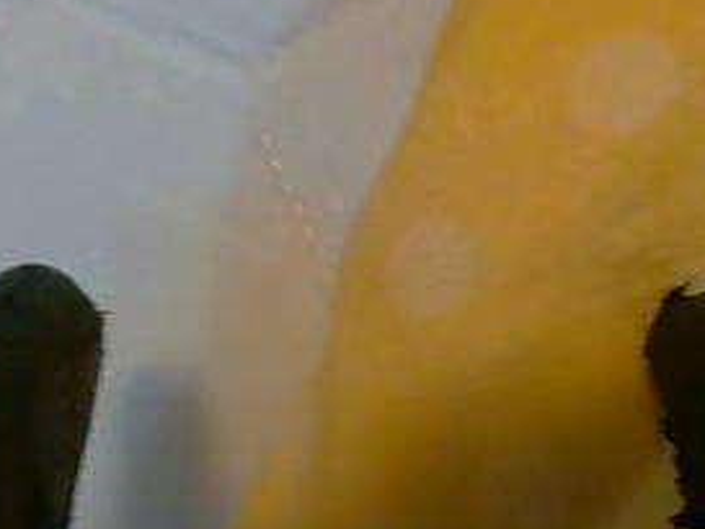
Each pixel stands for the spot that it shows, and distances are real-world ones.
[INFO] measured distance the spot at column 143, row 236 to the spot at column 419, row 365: 4.1 cm
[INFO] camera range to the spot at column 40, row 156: 12.7 cm
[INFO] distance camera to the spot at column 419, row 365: 10.9 cm
